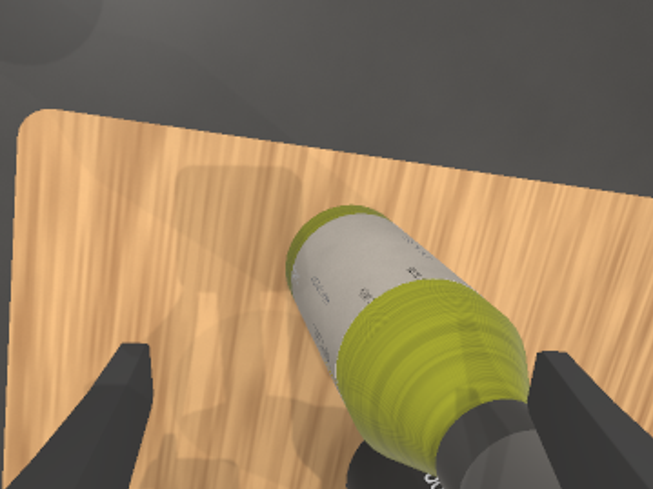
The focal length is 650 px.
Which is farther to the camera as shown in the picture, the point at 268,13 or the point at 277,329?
the point at 277,329

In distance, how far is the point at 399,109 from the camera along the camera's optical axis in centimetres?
27.1

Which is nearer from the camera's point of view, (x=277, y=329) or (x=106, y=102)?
(x=106, y=102)

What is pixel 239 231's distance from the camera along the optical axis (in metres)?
0.271

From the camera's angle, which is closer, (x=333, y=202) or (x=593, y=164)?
(x=333, y=202)

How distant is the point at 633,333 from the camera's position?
1.103 feet

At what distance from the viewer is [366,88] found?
0.265 m

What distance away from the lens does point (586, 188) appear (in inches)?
11.96

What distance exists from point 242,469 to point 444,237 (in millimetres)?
146

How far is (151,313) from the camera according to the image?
0.273 meters

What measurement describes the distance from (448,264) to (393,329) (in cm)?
12.8

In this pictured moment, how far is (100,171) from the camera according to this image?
9.86 inches

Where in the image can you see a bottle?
(424,368)

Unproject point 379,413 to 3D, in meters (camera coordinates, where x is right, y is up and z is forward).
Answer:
(0.014, -0.046, 0.174)

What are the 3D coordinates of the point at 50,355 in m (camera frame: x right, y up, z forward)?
(-0.116, -0.047, 0.268)

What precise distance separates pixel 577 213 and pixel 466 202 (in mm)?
57

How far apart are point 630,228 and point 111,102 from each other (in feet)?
0.796

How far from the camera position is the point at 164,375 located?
283 mm
